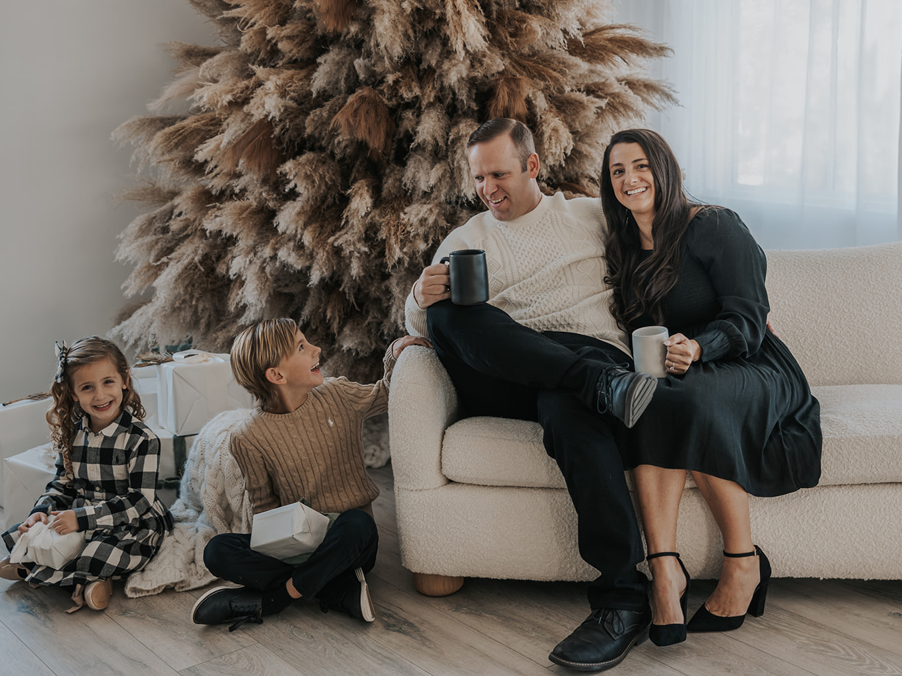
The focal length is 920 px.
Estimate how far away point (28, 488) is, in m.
2.31
